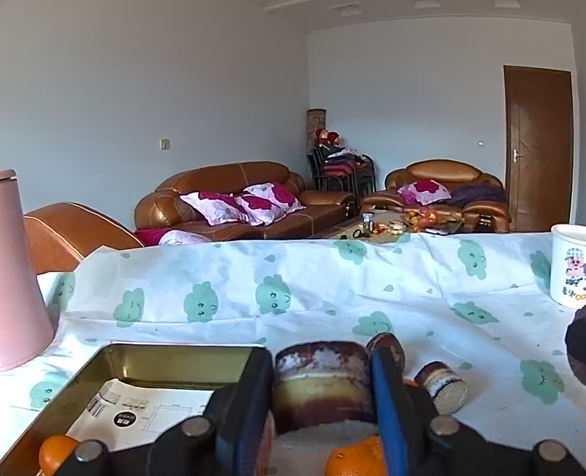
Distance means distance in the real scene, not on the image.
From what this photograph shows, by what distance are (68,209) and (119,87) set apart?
1.596 metres

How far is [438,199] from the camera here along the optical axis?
3387mm

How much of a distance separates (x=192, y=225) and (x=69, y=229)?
125.3 centimetres

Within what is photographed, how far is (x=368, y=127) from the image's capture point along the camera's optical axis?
14.636ft

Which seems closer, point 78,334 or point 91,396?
point 91,396

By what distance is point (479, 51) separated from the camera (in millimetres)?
3614

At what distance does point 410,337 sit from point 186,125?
3106 mm

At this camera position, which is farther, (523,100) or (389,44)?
(389,44)

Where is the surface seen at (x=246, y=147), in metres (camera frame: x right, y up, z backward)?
(-0.498, 0.954, -3.742)

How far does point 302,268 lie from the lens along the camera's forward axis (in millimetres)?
469

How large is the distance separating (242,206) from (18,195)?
2460mm

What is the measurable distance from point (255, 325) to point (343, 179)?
3925 millimetres

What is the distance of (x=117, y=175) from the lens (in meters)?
2.507

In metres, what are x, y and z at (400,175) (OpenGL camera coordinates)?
(1.231, 0.744, -4.052)

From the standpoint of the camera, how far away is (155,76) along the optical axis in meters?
2.694

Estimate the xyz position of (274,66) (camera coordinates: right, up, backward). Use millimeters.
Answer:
(-248, 2089, -4073)

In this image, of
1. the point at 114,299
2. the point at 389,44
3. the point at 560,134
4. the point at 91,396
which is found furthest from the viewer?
the point at 389,44

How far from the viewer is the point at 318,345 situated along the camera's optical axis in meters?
0.107

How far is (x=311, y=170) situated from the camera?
4.566 m

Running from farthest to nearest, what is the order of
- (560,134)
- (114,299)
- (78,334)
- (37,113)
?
(560,134) → (37,113) → (114,299) → (78,334)

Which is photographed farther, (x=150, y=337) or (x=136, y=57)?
(x=136, y=57)

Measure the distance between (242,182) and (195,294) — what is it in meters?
2.947

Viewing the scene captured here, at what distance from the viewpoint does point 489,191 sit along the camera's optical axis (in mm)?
3322
